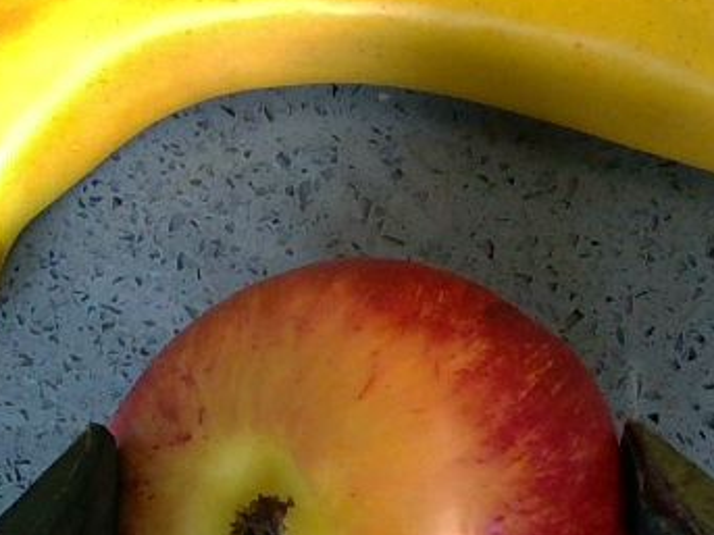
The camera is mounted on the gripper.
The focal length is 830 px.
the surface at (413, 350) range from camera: 3.5 inches.
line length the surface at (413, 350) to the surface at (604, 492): 1.0 inches.
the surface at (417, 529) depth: 3.2 inches.
